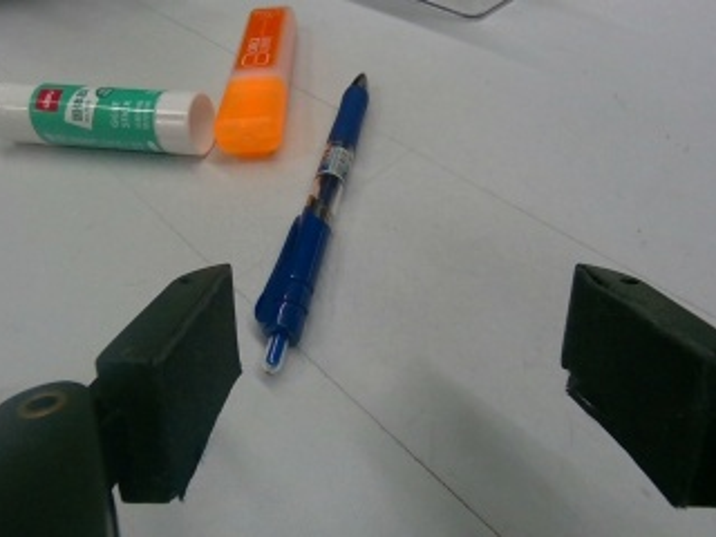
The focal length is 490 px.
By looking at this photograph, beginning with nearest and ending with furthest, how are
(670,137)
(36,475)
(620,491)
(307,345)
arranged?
(36,475), (620,491), (307,345), (670,137)

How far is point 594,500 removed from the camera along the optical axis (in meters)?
0.12

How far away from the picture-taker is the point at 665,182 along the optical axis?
182mm

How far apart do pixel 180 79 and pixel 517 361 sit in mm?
211

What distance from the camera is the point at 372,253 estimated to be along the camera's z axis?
0.17 meters

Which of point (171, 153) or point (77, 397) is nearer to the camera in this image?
point (77, 397)

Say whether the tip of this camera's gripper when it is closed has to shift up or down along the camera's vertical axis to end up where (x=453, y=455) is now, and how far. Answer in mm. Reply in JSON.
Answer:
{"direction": "down", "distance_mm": 43}

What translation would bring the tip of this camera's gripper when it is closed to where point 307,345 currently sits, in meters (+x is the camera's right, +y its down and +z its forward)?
(-0.024, 0.017, 0.037)

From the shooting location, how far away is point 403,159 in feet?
0.65

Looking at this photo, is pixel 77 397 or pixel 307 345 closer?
pixel 77 397

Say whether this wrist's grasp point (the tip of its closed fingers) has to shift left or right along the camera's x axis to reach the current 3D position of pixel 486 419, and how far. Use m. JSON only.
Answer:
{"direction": "right", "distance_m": 0.026}

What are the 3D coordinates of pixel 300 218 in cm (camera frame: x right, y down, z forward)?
(-2.0, -1.8, 16.9)

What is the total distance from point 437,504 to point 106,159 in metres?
0.19

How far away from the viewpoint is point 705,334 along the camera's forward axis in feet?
0.23

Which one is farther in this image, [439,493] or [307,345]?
[307,345]

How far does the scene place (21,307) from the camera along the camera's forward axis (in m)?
0.17

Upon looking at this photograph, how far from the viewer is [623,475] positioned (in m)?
0.12

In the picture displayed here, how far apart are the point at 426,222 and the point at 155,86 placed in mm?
162

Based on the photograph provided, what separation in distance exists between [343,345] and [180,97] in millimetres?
121

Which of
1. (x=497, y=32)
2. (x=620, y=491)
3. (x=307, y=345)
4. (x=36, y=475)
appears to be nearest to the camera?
(x=36, y=475)

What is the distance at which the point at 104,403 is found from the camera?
0.215 feet

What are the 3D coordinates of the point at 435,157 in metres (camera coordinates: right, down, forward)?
(0.031, -0.045, 0.197)

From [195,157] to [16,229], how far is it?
74 mm

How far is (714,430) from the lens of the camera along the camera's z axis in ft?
0.22

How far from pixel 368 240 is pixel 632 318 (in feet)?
0.34

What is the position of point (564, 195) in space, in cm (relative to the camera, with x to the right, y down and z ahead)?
(7.7, -2.7, 18.1)

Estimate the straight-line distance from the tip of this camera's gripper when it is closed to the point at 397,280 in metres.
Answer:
0.05
